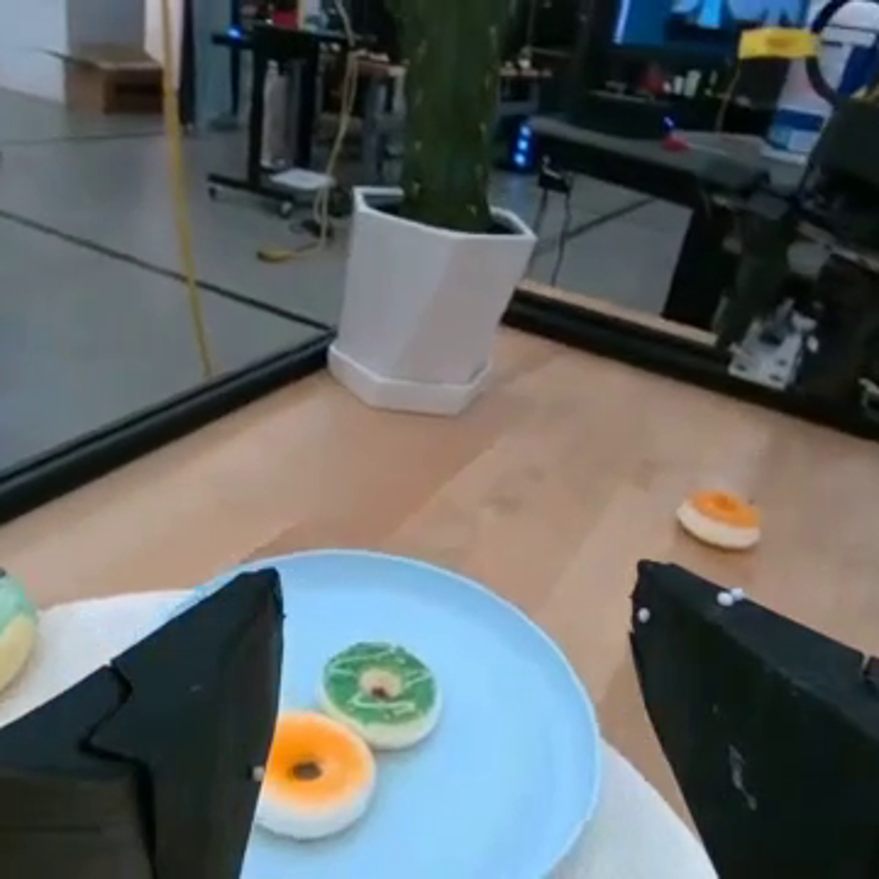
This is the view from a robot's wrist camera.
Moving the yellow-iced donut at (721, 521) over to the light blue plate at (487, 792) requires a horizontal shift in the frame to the left.
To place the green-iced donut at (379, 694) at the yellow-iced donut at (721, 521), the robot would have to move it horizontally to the right in the image.
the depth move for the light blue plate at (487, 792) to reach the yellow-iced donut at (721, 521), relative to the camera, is farther
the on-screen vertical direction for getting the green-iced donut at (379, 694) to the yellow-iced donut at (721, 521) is up
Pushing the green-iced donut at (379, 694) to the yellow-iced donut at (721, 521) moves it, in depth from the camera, farther
